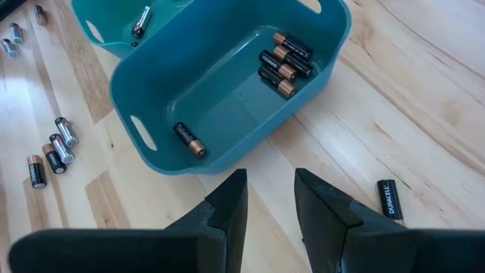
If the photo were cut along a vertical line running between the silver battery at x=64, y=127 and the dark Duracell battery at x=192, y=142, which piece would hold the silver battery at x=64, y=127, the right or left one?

left

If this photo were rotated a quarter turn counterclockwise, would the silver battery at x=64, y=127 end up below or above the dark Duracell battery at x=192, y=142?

below

